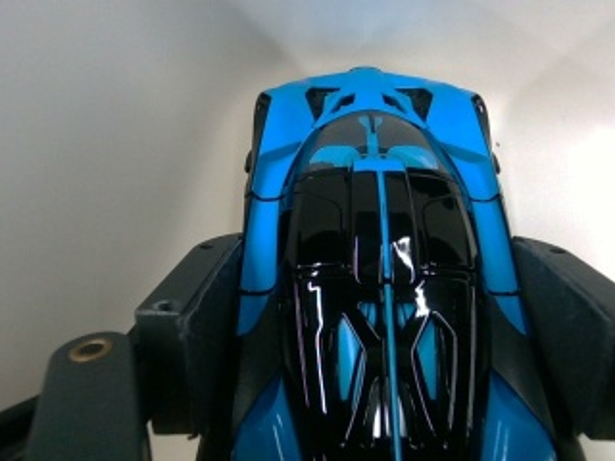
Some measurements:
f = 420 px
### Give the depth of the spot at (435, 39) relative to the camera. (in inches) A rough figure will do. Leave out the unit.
8

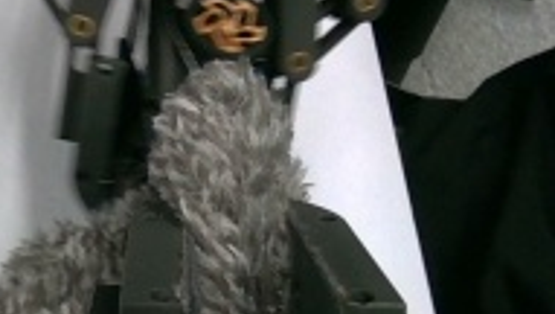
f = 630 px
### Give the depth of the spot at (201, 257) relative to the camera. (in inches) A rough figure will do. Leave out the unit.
3

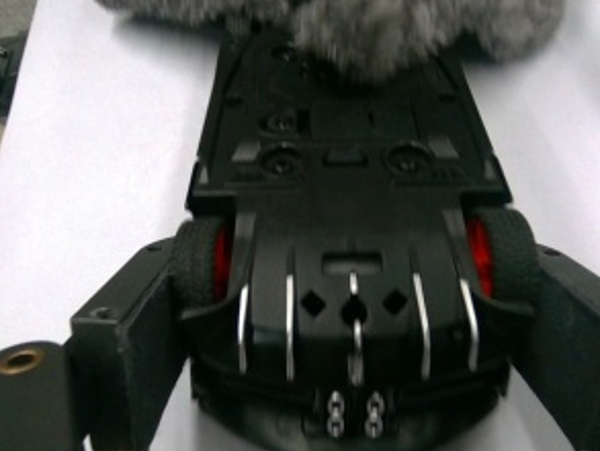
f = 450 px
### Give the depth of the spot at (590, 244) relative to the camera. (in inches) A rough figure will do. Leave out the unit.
5

